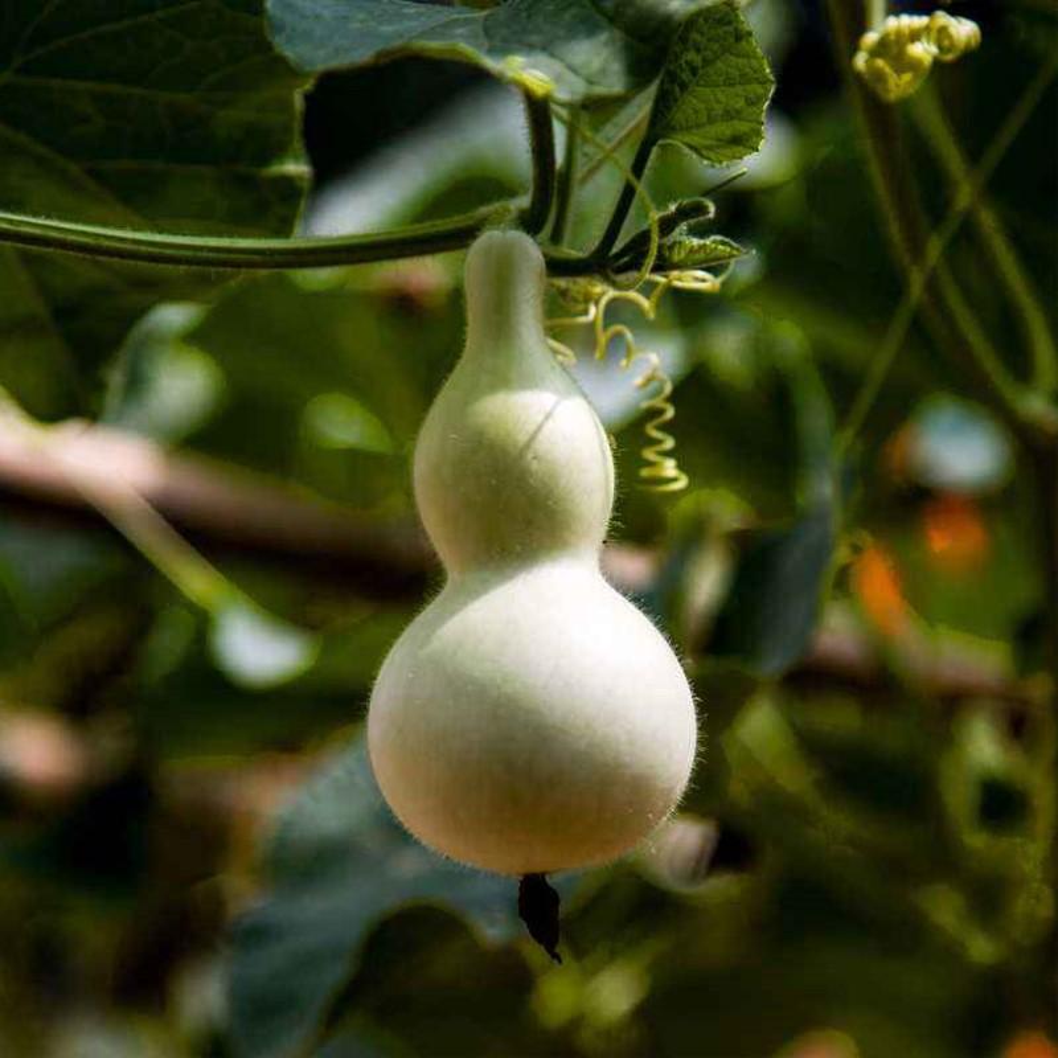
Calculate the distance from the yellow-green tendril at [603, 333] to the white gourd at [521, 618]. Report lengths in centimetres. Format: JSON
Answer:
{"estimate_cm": 12.8}
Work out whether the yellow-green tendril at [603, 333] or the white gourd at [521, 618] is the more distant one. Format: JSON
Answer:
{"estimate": "yellow-green tendril"}
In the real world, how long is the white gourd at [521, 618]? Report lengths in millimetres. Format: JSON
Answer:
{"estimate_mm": 106}
